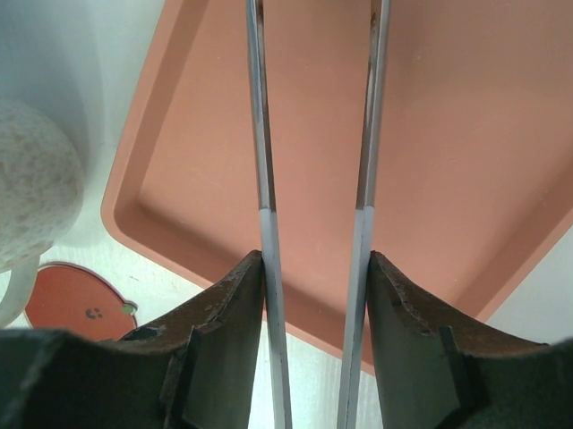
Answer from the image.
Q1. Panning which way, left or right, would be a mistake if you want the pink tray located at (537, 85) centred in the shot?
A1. left

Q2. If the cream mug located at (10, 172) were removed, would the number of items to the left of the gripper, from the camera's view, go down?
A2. yes

